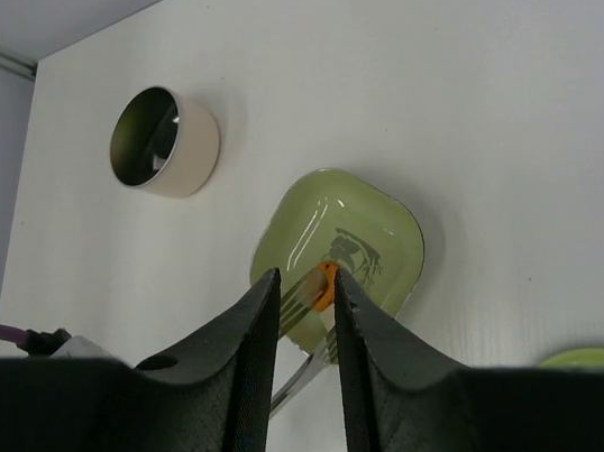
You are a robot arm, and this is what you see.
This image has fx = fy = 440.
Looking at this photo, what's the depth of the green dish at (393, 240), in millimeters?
355 mm
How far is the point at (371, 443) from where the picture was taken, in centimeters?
6.4 cm
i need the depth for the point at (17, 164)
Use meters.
0.811 m
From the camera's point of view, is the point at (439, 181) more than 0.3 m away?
yep
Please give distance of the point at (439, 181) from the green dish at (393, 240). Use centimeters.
6.3 cm
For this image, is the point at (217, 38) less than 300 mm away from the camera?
nope
